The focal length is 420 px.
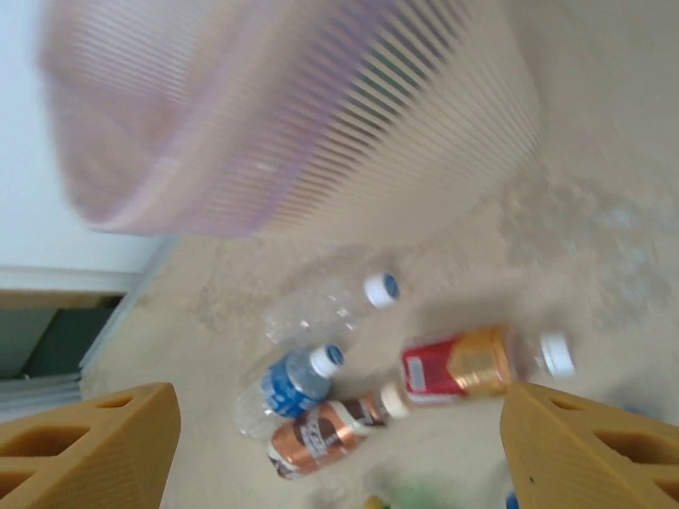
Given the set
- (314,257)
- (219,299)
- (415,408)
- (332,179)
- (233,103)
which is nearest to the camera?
(233,103)

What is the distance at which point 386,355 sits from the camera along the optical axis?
43.7 cm

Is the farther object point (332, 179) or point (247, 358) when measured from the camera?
point (247, 358)

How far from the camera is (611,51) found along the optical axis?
33.4cm

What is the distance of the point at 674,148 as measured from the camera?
0.303 meters

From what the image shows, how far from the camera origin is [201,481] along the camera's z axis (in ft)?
2.007

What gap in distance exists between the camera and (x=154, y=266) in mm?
757

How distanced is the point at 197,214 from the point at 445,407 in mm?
303

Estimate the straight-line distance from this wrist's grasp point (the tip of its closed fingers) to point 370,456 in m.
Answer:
0.390

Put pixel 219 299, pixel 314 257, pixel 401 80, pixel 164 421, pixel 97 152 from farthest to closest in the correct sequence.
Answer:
1. pixel 219 299
2. pixel 314 257
3. pixel 97 152
4. pixel 401 80
5. pixel 164 421

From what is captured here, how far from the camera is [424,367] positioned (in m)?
0.344

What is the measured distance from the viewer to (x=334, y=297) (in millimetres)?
477

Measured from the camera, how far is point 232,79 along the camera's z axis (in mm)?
139

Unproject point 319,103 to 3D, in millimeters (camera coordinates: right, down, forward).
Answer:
(-7, -62, 174)

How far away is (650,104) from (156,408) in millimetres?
386

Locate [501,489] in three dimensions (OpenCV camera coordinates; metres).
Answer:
(0.140, 0.203, 0.354)

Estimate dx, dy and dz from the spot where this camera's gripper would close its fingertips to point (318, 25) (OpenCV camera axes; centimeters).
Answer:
(-0.7, -11.3, 5.2)

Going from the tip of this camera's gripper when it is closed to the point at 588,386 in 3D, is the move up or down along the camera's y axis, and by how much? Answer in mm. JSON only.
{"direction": "down", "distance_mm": 71}

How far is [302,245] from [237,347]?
184mm

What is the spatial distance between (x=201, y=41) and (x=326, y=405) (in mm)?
362

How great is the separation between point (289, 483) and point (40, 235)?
578 mm

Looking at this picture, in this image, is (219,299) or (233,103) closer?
(233,103)

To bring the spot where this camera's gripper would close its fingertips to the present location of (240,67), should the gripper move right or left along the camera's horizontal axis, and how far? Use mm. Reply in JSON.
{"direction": "left", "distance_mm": 33}

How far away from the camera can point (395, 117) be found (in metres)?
0.216

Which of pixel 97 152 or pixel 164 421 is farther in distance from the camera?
pixel 97 152

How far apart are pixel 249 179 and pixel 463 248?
0.857ft

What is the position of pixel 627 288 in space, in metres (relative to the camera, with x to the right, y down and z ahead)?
(0.219, 0.028, 0.312)
